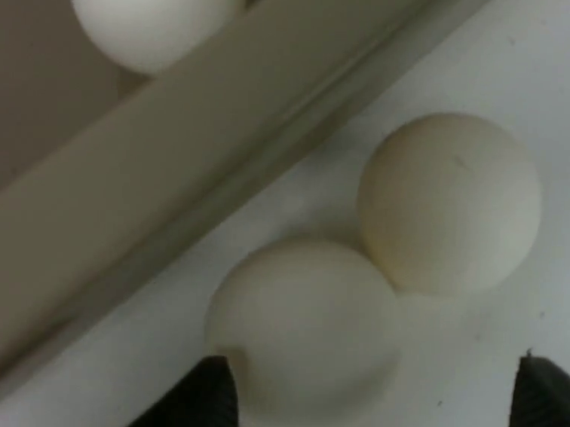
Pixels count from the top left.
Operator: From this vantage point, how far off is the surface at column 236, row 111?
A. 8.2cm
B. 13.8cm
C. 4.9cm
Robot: A
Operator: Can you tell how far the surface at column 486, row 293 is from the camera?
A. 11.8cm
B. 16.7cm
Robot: B
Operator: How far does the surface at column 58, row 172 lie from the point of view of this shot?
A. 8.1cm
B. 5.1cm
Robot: A
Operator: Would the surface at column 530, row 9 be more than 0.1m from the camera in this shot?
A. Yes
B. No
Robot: A
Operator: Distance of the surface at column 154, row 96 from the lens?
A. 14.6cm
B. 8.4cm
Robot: B
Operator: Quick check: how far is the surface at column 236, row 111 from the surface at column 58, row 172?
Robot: 2.1cm
